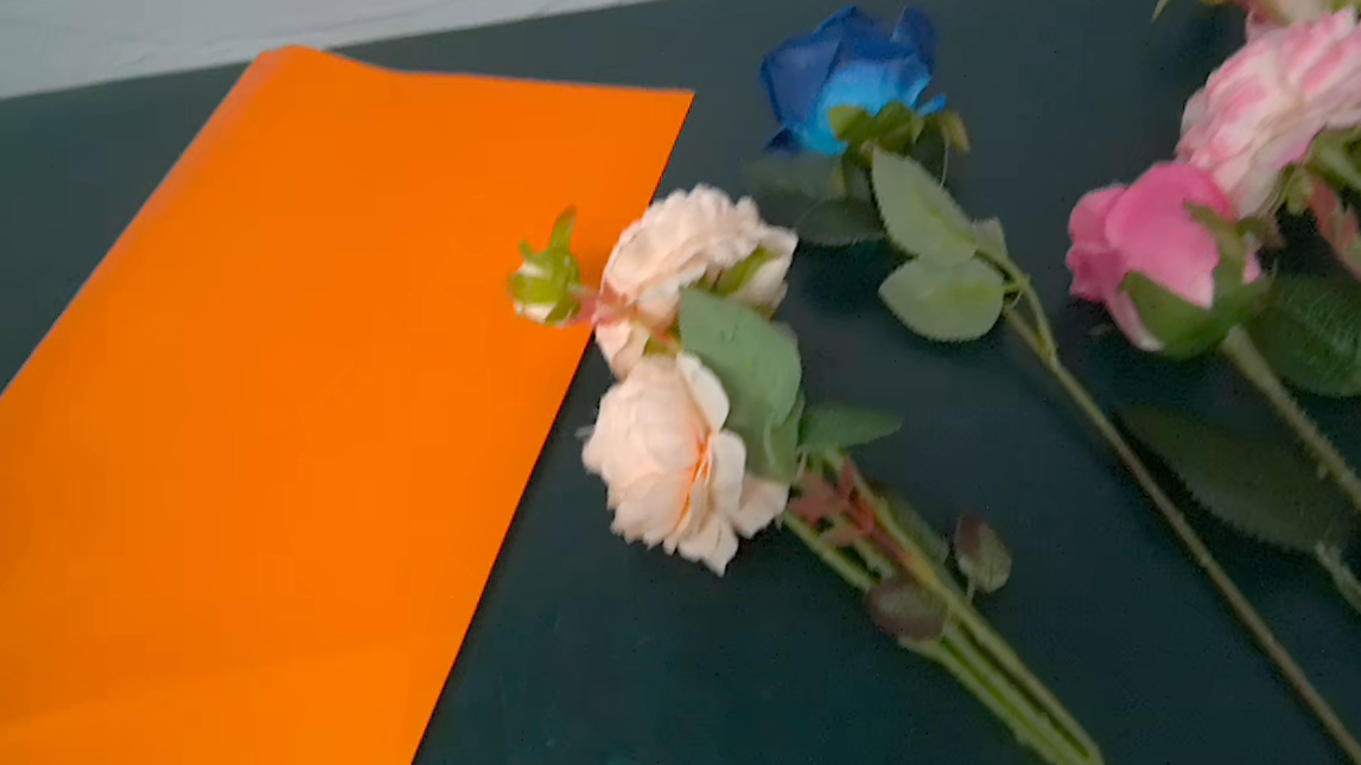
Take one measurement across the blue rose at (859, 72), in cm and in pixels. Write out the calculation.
Physical size ≈ 6.8 cm
Edges: (774, 111), (935, 39)
Size in the image = sqrt((935 - 774)^2 + (111 - 39)^2) = 176 px
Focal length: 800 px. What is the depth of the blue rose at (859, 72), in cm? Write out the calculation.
Depth = focal length * physical size / size in the image = 800 * 6.8 / 176 = 30.9 cm
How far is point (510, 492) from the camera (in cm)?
31.5
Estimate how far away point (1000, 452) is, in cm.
28.2
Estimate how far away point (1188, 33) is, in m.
0.356
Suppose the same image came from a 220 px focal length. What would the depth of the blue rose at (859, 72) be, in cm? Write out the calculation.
Depth = focal length * physical size / size in the image = 220 * 6.8 / 176 = 8.5 cm
